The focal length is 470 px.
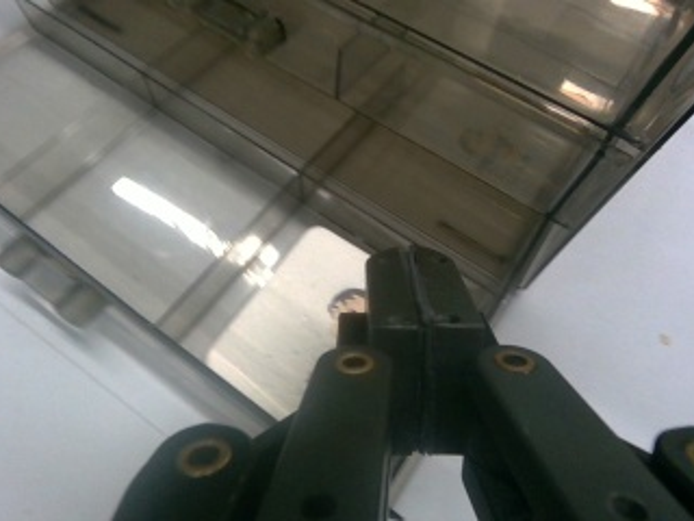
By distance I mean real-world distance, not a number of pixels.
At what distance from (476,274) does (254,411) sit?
0.085 m

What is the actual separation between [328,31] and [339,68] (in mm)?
11

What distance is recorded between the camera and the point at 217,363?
0.145m

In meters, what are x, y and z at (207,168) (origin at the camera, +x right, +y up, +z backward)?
(-0.052, 0.035, -0.178)

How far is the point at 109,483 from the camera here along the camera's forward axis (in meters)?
0.129

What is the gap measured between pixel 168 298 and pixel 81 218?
0.045m

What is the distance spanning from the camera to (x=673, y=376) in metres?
0.149

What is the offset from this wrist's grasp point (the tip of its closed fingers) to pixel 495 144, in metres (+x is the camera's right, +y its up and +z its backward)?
(0.026, 0.037, -0.011)

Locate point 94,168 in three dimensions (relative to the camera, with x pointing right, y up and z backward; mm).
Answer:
(-93, 34, -176)

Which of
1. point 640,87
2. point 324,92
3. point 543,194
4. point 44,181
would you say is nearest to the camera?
point 640,87

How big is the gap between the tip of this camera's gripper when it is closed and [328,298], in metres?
0.049

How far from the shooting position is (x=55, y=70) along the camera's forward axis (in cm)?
19.7

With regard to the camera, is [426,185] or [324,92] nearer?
[324,92]

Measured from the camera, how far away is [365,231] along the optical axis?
0.555 ft

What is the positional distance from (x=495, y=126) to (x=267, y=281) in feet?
0.282

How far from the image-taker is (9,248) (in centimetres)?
14.0

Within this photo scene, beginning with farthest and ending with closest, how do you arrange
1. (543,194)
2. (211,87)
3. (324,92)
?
(211,87), (324,92), (543,194)

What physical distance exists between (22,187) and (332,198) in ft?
0.362

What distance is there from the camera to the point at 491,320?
0.510ft

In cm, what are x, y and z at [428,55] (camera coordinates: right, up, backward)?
(2.0, 5.1, -11.6)

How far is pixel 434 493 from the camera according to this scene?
135 mm

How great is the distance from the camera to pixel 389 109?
0.137 m

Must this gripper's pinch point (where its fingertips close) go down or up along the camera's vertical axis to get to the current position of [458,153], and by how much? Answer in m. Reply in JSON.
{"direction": "up", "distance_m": 0.037}

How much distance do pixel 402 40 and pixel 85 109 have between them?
0.137m

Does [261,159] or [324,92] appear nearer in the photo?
[324,92]

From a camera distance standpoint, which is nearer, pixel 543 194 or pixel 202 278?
pixel 543 194

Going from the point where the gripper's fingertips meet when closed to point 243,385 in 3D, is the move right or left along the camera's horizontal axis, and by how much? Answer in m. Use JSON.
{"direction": "left", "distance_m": 0.044}
